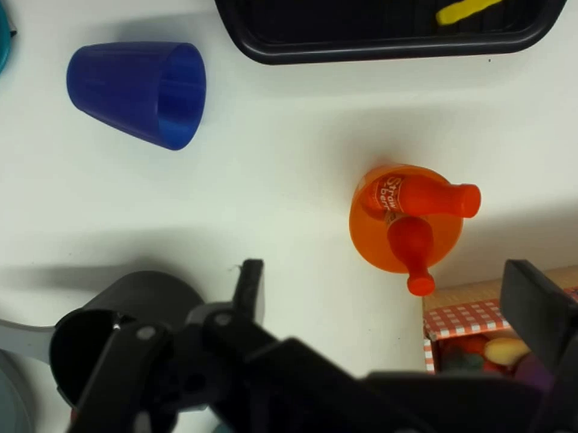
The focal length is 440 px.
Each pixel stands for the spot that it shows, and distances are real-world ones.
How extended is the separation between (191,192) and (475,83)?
0.820 feet

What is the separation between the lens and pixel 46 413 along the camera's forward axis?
1.565 feet

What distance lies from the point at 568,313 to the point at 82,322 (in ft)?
1.164

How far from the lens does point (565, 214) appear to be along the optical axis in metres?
0.378

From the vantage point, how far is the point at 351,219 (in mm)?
314

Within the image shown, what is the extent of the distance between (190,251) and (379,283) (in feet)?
0.575

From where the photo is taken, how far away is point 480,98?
351 mm

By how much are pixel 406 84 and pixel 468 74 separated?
1.88 inches

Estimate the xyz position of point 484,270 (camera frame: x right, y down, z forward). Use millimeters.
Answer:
(176, 49, 397)

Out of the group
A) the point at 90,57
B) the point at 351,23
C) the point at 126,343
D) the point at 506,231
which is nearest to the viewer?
the point at 126,343

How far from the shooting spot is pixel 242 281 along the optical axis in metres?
0.139

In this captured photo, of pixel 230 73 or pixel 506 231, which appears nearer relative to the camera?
pixel 230 73

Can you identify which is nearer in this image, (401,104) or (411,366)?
(401,104)

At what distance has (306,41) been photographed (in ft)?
1.109

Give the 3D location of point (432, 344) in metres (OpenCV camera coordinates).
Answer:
(0.107, 0.096, 0.329)

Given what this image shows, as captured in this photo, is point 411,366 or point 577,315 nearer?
point 577,315

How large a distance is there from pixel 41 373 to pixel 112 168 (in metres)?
0.242

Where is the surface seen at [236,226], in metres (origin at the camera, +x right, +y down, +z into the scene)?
(-0.047, 0.009, 0.394)

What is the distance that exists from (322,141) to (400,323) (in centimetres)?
18.8

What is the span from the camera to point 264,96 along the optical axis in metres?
0.357

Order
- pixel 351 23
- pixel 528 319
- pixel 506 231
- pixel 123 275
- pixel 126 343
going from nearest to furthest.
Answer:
pixel 126 343 → pixel 528 319 → pixel 351 23 → pixel 506 231 → pixel 123 275

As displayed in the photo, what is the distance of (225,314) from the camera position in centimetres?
11.7

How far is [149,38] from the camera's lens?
1.139ft
